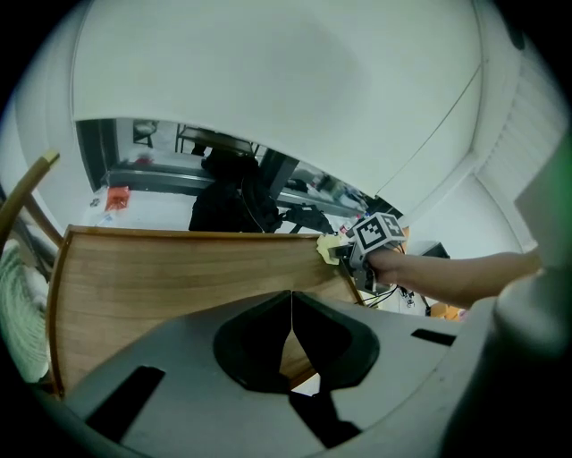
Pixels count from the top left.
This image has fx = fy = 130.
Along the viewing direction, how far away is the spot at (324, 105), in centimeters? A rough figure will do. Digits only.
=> 37
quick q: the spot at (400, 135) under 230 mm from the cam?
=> no
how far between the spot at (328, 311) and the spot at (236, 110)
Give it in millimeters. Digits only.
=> 503
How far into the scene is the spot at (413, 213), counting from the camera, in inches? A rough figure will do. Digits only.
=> 76
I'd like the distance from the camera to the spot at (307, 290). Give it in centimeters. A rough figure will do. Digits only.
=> 28
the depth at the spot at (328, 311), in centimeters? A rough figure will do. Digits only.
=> 7
